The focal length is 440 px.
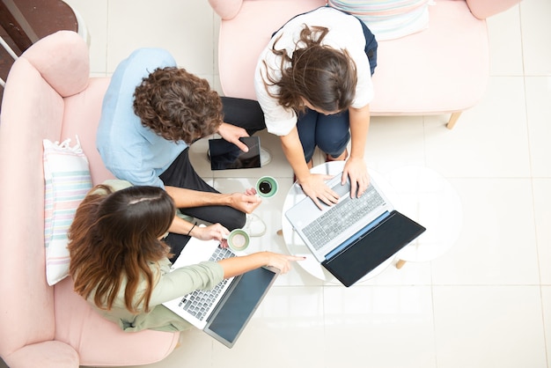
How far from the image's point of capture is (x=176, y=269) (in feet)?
4.84

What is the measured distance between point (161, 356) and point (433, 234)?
3.92ft

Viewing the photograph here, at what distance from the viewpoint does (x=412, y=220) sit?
1690 millimetres

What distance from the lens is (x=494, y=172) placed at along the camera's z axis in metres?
2.26

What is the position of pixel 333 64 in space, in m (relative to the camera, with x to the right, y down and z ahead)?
(0.18, -0.36, 1.35)

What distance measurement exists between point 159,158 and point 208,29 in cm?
105

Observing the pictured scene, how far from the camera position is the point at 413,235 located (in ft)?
5.43

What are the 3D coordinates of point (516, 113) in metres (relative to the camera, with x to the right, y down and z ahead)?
(1.26, -0.37, 2.31)

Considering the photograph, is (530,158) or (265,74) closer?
(265,74)

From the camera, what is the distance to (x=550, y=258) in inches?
86.3

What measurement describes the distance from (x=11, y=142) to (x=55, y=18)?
1004mm

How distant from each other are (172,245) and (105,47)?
4.10 feet

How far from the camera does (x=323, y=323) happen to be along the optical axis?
2129 millimetres

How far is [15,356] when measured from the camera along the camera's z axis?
1.41 metres

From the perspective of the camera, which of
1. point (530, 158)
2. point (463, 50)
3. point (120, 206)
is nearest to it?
point (120, 206)

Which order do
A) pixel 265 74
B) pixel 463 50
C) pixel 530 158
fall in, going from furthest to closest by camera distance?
pixel 530 158, pixel 463 50, pixel 265 74

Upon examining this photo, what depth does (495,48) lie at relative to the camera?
236 centimetres

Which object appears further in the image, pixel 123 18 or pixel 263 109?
pixel 123 18

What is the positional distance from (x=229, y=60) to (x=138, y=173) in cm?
70

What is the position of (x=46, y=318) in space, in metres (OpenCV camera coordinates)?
(-0.82, 0.48, 1.58)

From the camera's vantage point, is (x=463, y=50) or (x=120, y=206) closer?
(x=120, y=206)

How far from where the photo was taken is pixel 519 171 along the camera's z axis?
7.43ft

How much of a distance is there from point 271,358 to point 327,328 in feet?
0.99
